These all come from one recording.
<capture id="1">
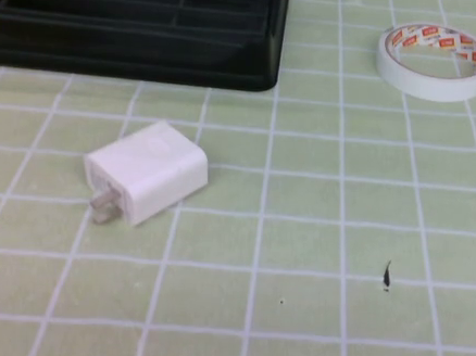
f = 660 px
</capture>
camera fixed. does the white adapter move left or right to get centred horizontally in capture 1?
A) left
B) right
B) right
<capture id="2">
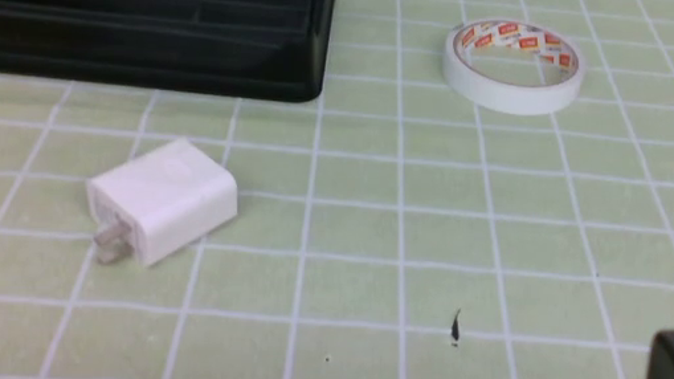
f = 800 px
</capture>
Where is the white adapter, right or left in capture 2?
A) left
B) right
A) left
